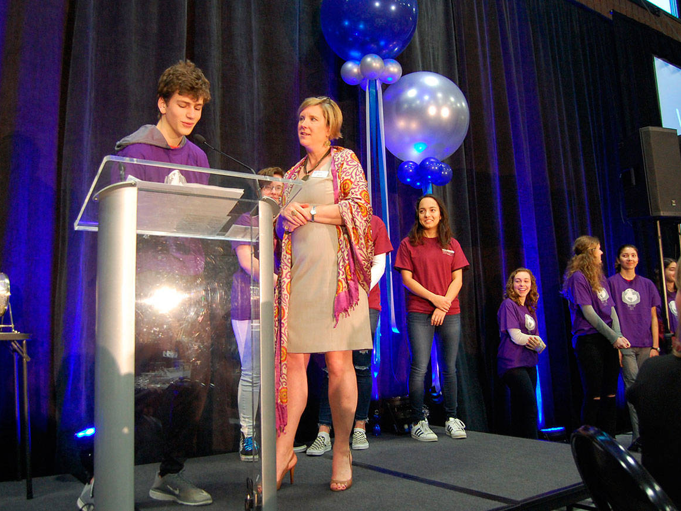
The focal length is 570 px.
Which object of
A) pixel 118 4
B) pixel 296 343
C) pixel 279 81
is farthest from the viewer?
pixel 279 81

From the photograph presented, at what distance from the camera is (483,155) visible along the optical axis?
4.77m

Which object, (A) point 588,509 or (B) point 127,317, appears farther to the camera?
(A) point 588,509

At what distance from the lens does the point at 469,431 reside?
3.46 m

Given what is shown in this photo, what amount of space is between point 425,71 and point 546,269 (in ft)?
6.83

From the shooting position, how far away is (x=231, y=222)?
57.1 inches

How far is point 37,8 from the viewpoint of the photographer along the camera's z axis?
293 centimetres

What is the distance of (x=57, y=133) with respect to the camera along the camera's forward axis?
2.90 metres

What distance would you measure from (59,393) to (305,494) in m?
1.40

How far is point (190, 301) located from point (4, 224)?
5.99 ft

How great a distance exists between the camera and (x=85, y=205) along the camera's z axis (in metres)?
1.47

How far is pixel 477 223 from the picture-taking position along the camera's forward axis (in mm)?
4662

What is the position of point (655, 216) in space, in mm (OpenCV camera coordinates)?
(2356, -289, 4251)

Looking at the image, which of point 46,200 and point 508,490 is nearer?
point 508,490

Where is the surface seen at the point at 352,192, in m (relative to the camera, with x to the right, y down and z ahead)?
(0.04, -0.22, 2.02)

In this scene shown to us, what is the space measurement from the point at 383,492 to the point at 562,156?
4.32 meters

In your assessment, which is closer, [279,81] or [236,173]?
[236,173]

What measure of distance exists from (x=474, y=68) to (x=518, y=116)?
0.63 meters

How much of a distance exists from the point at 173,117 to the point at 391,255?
2.42m

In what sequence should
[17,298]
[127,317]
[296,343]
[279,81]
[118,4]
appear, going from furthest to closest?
[279,81], [118,4], [17,298], [296,343], [127,317]

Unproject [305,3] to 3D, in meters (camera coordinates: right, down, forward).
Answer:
(-0.24, -1.72, 3.93)

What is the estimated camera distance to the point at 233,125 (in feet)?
11.2

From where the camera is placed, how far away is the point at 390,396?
3.83 m
